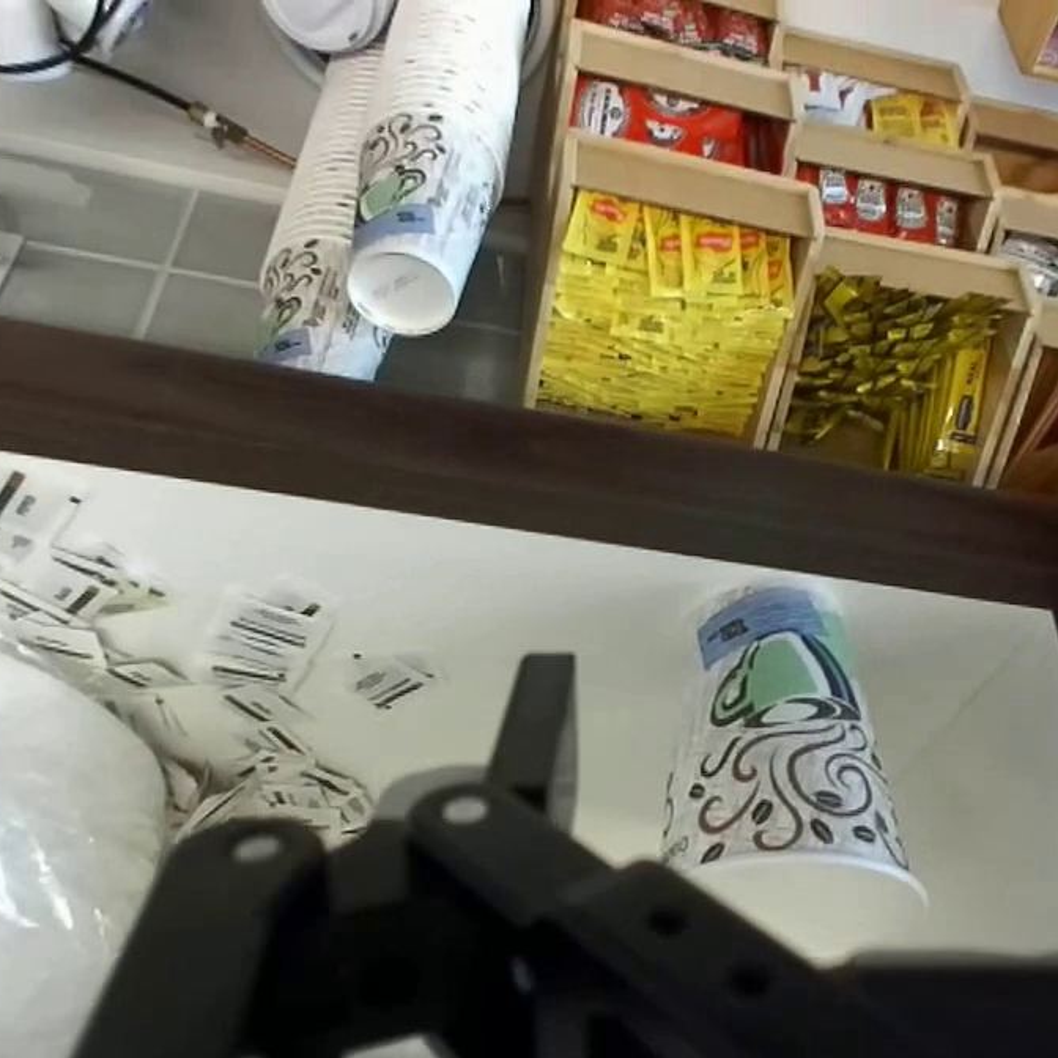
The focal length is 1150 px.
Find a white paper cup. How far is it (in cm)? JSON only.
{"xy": [429, 162], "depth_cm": 64.6}
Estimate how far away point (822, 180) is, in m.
0.841
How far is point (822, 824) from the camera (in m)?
0.339
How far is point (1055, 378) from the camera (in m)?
0.830
